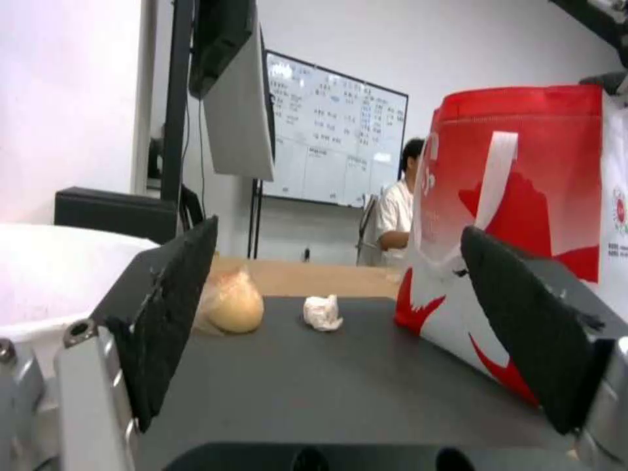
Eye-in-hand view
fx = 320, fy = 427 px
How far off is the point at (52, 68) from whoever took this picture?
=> 23.9 in
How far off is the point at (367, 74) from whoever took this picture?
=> 120.9 in
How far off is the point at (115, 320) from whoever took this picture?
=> 2.8 in
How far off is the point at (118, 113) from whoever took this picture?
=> 26.1 in
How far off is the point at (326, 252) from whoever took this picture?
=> 128.7 in
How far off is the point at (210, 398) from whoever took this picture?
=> 11.3 in
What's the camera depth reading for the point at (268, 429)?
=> 10.5 in
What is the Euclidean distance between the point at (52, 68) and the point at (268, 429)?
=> 26.9 in
